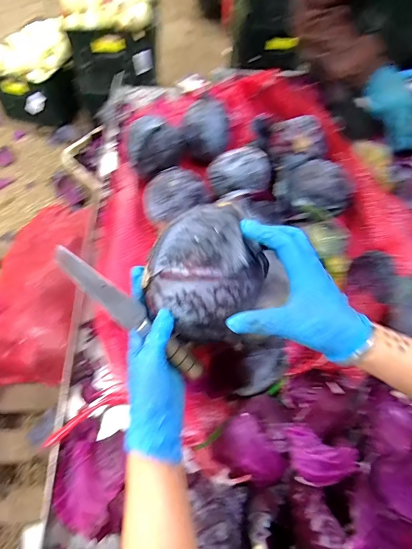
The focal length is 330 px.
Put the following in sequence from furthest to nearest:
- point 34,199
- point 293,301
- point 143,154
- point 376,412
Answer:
point 34,199
point 143,154
point 376,412
point 293,301

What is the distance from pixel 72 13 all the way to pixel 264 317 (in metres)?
1.65

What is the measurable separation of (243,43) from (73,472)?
5.682 ft

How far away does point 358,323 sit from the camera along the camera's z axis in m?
0.32

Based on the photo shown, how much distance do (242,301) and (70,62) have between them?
75.31 inches

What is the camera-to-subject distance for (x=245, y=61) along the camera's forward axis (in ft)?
5.15

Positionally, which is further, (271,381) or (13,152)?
(13,152)

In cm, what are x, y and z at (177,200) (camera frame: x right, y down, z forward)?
(-5.0, -13.0, 58.4)

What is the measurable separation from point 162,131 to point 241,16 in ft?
3.96

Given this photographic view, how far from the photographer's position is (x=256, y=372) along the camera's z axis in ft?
1.62

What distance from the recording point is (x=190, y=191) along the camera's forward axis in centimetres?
58.8

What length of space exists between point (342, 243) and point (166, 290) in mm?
336

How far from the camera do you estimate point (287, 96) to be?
0.76 meters

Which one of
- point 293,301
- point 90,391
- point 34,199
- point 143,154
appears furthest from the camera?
point 34,199

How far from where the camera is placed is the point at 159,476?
1.006 feet

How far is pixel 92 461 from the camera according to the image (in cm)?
45.7

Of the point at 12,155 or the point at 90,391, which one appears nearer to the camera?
the point at 90,391

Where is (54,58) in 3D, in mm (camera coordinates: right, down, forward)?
(-770, -1099, 1694)

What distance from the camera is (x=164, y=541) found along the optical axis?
28.6 cm

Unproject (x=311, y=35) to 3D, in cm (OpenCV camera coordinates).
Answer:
(23.4, -53.3, 74.2)

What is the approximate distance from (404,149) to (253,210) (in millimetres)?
428

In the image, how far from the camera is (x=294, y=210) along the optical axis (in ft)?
1.85

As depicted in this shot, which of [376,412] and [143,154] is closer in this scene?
[376,412]
